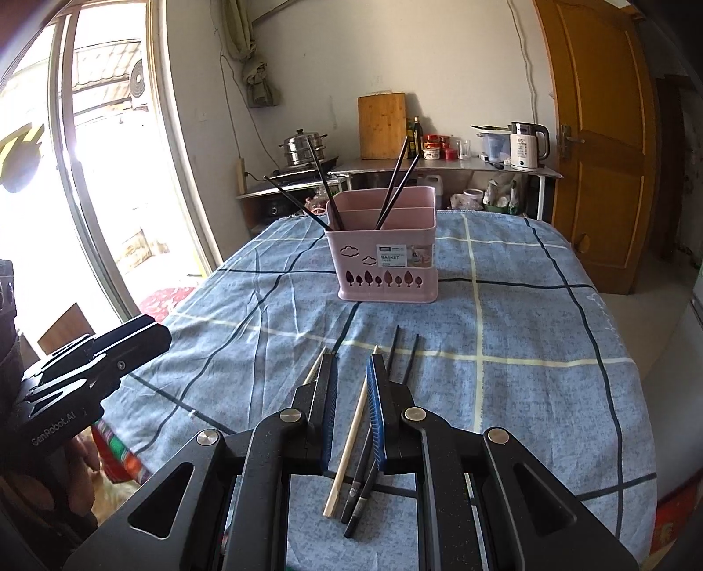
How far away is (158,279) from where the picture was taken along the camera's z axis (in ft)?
8.123

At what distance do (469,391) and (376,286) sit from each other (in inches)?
7.75

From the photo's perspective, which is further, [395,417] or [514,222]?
[514,222]

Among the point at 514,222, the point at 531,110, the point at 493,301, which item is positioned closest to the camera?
the point at 493,301

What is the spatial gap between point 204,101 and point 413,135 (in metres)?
1.284

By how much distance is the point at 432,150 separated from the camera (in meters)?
1.355

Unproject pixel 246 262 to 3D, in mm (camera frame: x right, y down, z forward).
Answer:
(-230, -72, 571)

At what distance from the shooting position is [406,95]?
130.7 cm

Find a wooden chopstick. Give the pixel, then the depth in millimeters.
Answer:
(349,444), 217 millimeters

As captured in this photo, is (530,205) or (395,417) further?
(530,205)

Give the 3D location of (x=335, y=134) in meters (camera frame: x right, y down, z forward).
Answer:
(-0.095, -1.087, 1.596)

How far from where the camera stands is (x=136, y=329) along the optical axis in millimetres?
144

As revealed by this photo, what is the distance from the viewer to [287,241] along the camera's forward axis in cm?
64.1

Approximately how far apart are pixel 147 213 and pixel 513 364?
405.0cm

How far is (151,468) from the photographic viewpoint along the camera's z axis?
0.194 metres

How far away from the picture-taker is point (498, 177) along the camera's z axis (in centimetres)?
122.1

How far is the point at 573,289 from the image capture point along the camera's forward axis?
31.4cm

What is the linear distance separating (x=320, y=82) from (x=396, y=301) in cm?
177.3
